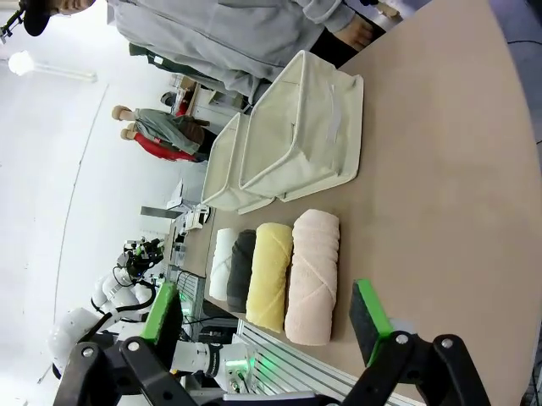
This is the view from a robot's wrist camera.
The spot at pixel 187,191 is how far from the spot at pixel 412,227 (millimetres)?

Approximately 4653 millimetres.

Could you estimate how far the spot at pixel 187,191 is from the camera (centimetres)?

Approximately 476.5 centimetres.

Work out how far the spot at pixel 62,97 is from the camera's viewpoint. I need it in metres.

Approximately 4.152 metres.

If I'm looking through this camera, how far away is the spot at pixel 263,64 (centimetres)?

Approximately 82.3 centimetres.

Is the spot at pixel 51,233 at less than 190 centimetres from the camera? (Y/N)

N.

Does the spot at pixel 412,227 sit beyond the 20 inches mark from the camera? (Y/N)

N.

